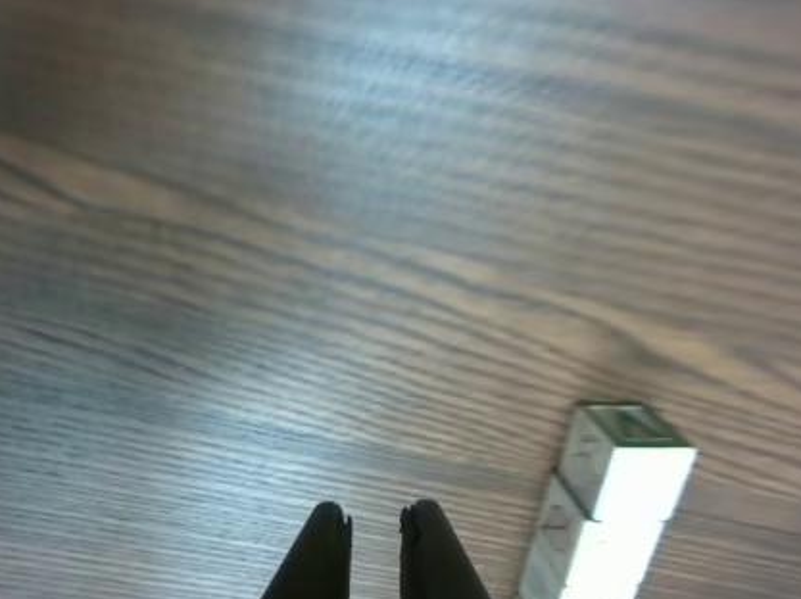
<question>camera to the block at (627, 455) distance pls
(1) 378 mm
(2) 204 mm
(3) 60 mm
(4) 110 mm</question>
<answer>(2)</answer>
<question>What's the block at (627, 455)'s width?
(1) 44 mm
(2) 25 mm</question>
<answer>(1)</answer>
